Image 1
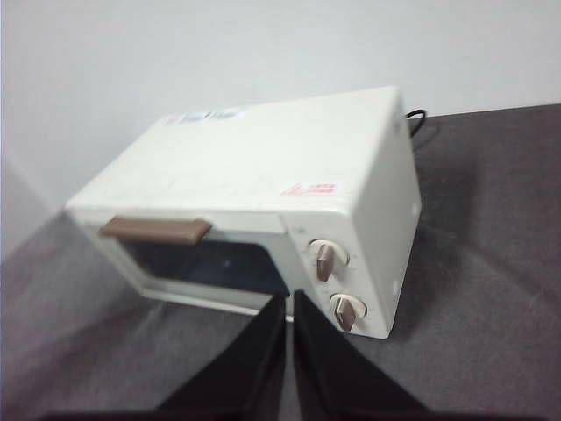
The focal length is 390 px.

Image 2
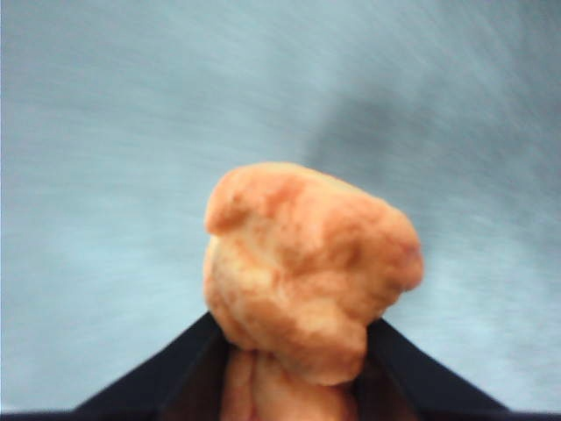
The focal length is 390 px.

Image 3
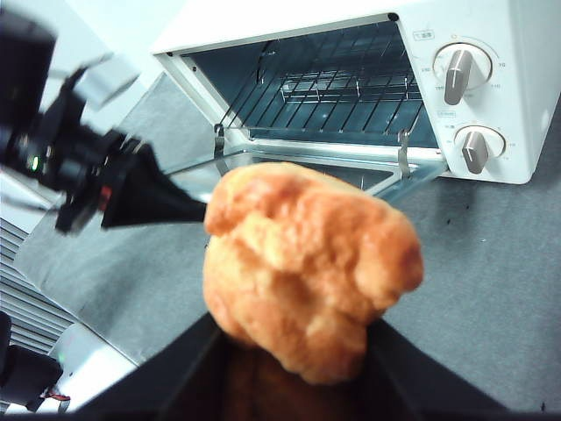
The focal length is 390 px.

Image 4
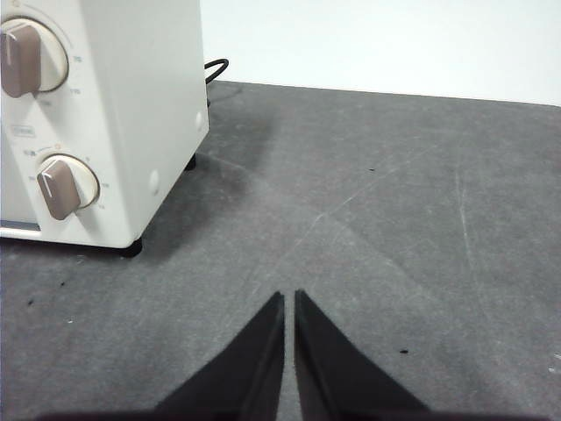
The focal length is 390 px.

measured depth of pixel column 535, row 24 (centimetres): 59
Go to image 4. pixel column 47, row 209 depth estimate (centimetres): 26
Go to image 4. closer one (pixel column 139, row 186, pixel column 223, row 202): pixel column 139, row 186
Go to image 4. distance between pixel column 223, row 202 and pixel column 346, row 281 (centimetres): 15
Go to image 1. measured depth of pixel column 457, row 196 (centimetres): 56
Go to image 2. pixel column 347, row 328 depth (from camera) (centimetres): 8
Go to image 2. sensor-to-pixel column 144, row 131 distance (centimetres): 18
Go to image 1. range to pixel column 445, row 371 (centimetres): 39
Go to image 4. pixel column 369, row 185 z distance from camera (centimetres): 41
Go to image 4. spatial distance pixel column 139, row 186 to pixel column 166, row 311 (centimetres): 9
